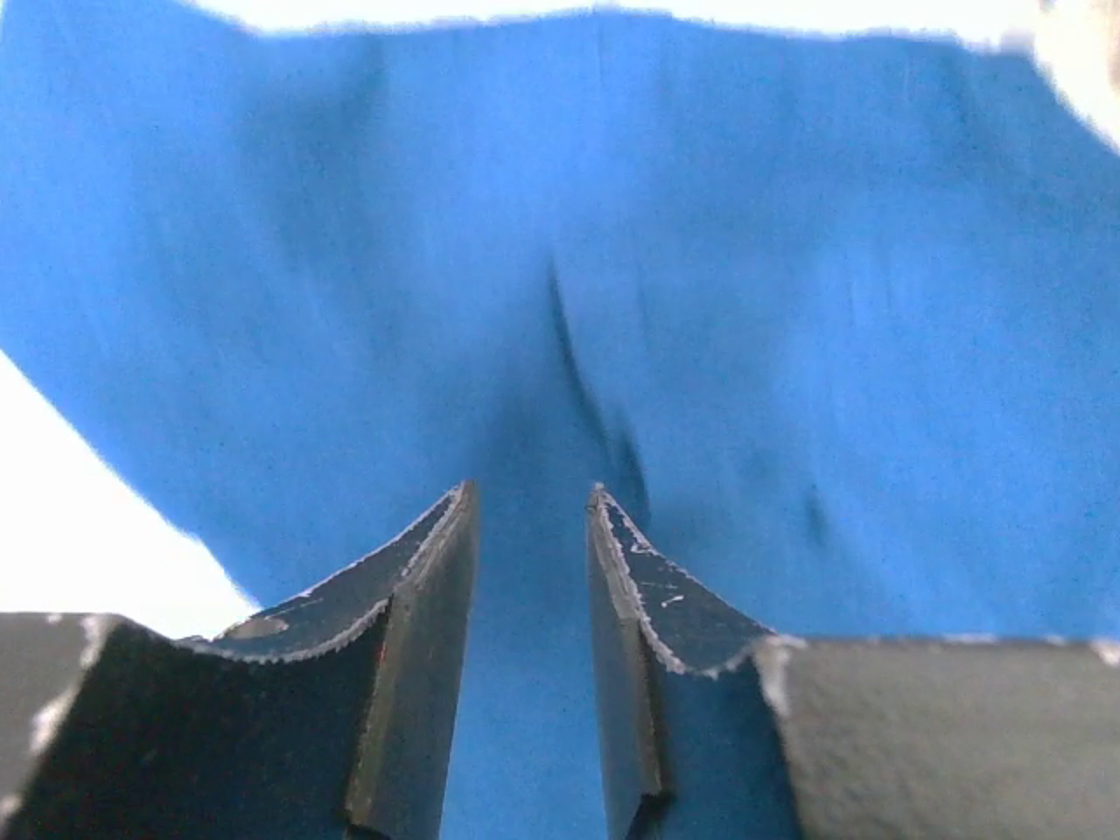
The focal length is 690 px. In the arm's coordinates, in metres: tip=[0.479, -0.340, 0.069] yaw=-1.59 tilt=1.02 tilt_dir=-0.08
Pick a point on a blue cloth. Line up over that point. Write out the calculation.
Blue cloth: pixel (776, 287)
Where the gripper would land: (521, 508)
Error right in the picture ≈ 0.078 m
Error up in the picture ≈ 0.069 m
Picture right, in the arm's axes = (cos(yaw), sin(yaw)) = (cos(-1.59), sin(-1.59)) = (-0.019, -1.000)
Picture up, in the arm's axes = (-sin(yaw), cos(yaw)) = (1.000, -0.019)
Move = error right × picture right + error up × picture up = 0.078 × (-0.019, -1.000) + 0.069 × (1.000, -0.019) = (0.068, -0.079) m
Goal = tip + move = (0.479, -0.340) + (0.068, -0.079) = (0.547, -0.419) m
Length of the move = √(0.068² + (-0.079)²) = 0.104 m
Lined up before moving (within 0.02 m)? 0.104 ≥ 0.02, so no
